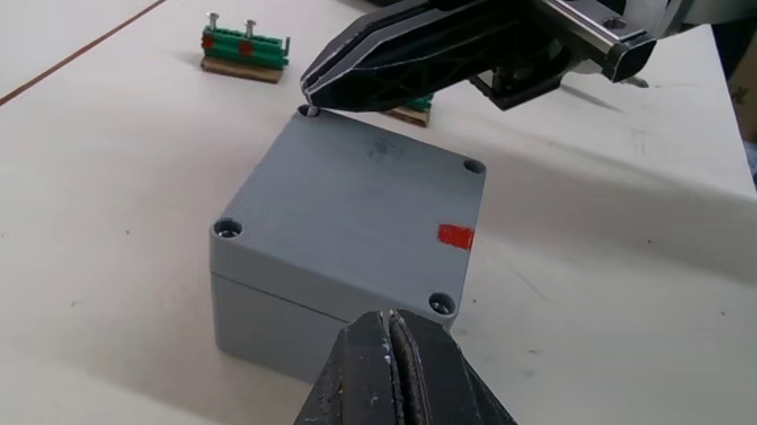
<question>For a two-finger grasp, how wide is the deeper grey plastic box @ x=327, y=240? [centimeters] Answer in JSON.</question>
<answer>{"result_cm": 6.9}</answer>
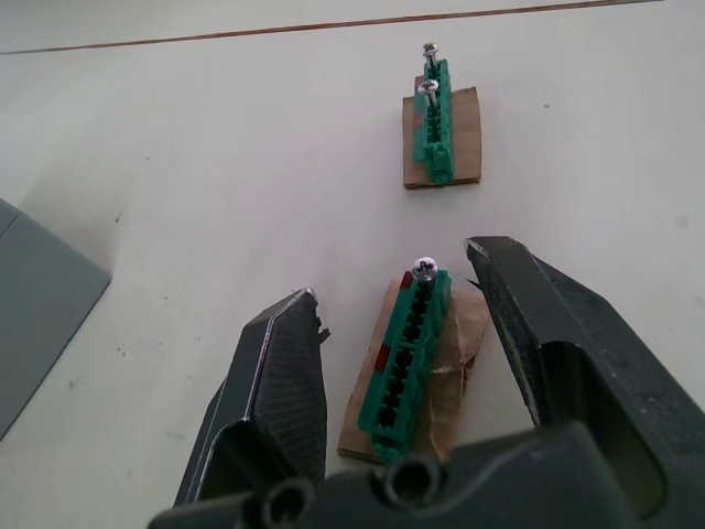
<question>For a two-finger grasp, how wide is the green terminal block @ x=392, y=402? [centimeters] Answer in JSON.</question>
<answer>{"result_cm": 1.3}</answer>
